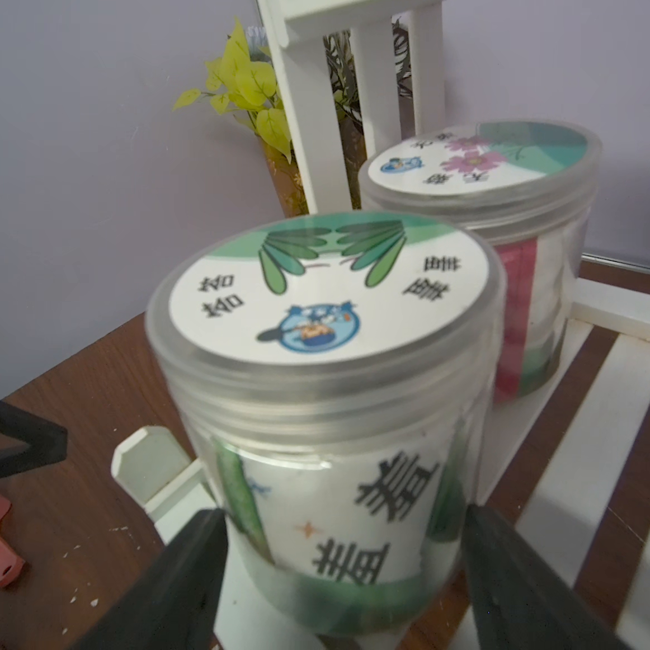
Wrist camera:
(1) What depth does the camera see the jar seen at [325, 331] at?
Solution: 7.9 cm
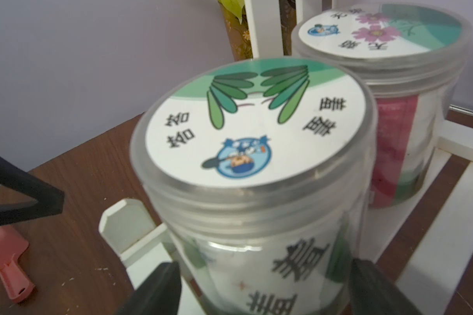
(2) What depth does the camera see the jar seen at [254, 146] at?
Solution: 8.5 cm
